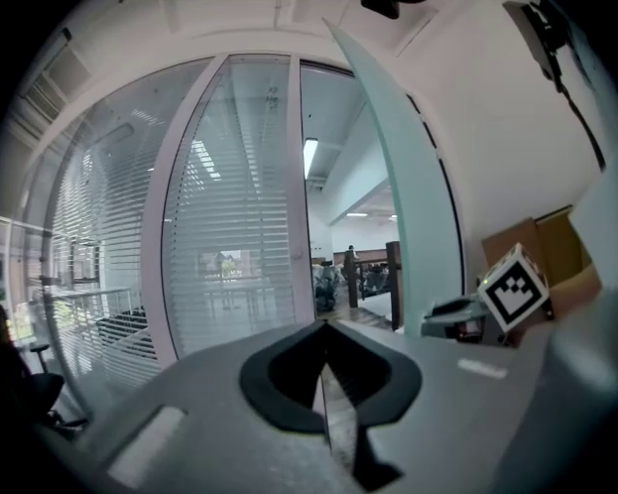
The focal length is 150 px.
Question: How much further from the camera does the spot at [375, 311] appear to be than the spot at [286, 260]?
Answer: Roughly 79.7 inches farther from the camera.

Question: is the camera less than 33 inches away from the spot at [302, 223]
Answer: Yep

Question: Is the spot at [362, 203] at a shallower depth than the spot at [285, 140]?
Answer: Nope

